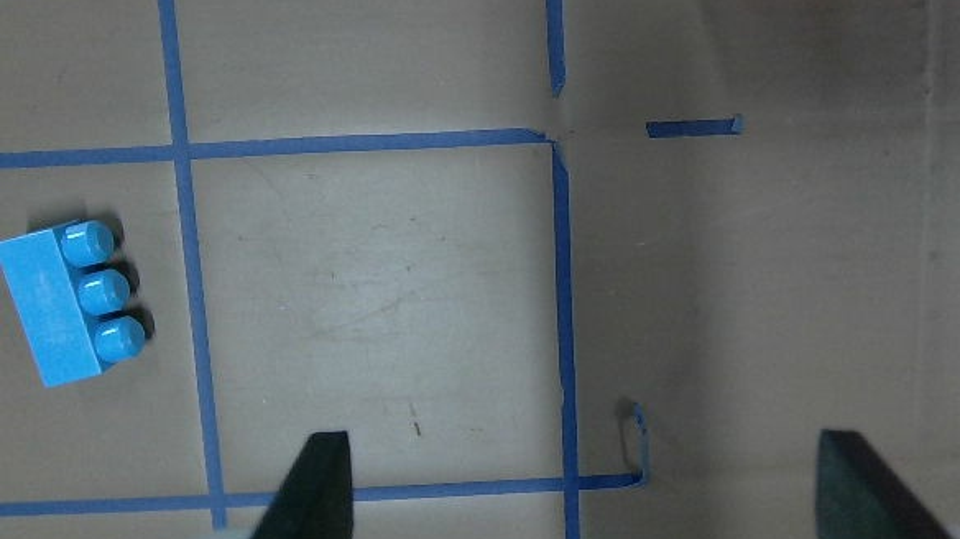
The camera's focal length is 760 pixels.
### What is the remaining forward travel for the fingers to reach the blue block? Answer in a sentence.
The gripper's remaining advance to be level with the blue block is 0.300 meters.

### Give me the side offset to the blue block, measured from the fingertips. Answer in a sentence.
The left/right displacement of the blue block relative to the tool tip is 0.298 meters to the left.

